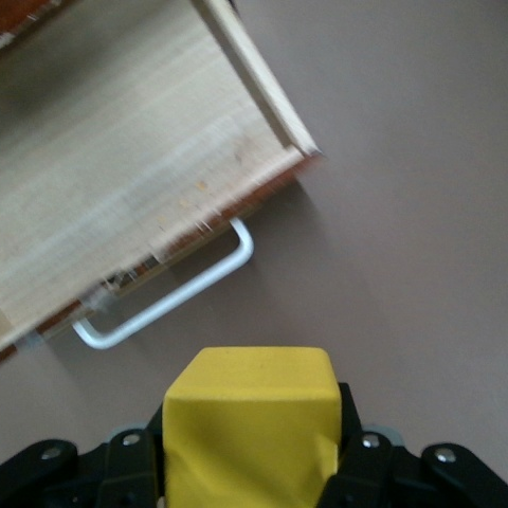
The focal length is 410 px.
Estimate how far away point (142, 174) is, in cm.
34.9
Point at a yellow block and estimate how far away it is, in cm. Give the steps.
Position in the image: (252, 413)
Edge pixels: (163, 427), (340, 427)
Apparent size = 340 - 163 = 177 px
Physical size ≈ 4.8 cm
Depth = focal length * physical size / apparent size = 410 * 4.8 / 177 = 11.1 cm
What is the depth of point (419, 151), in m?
0.455
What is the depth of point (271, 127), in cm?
34.2
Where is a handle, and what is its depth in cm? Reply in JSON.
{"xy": [94, 339], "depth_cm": 33.6}
